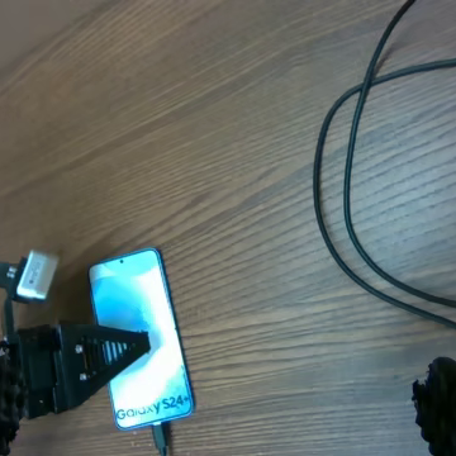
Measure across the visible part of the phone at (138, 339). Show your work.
True size ≈ 16.3 cm
Endpoints: (120, 256), (157, 423)
Apparent size = √((157 − 120)² + (423 − 256)²) = 171 px
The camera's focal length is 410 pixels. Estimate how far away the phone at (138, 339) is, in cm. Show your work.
Distance = focal length × true size ÷ apparent size = 410 × 16.3 ÷ 171 = 39.1 cm
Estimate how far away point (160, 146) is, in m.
0.42
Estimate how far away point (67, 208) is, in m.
0.46
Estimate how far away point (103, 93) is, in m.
0.46
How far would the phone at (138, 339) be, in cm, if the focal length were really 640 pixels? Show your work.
Distance = focal length × true size ÷ apparent size = 640 × 16.3 ÷ 171 = 61.0 cm
